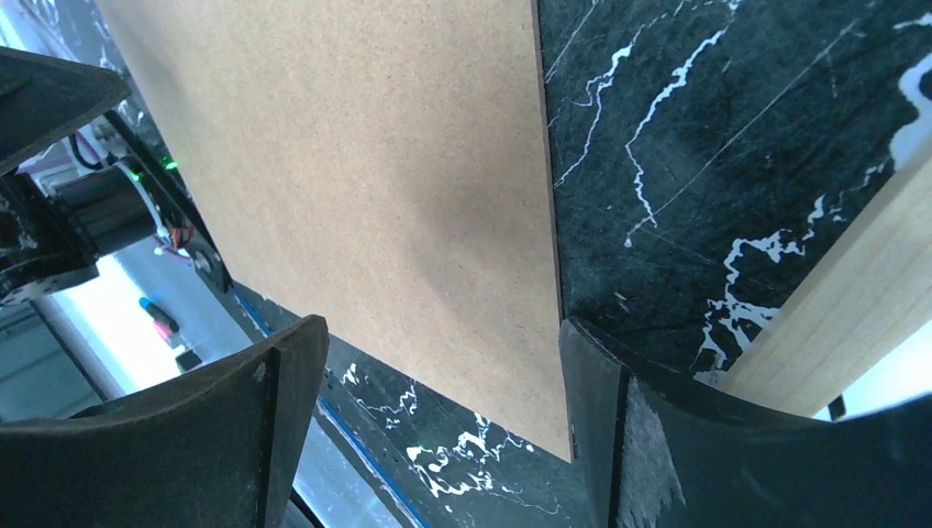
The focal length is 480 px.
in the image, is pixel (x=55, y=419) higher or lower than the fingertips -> Lower.
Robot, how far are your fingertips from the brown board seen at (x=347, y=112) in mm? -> 83 millimetres.
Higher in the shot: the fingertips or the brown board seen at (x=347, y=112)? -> The brown board seen at (x=347, y=112).
